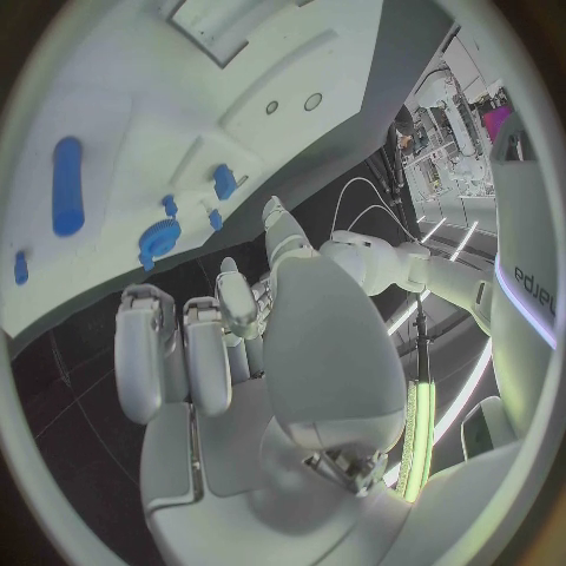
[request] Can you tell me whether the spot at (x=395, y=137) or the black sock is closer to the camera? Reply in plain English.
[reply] I'd need a view that shows the black sock, and this one doesn't.
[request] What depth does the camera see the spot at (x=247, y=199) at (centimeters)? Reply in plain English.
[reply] The spot at (x=247, y=199) lies at roughly 30.0 centimetres from the camera.
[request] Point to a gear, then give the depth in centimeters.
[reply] (x=153, y=239), 16.5 centimetres
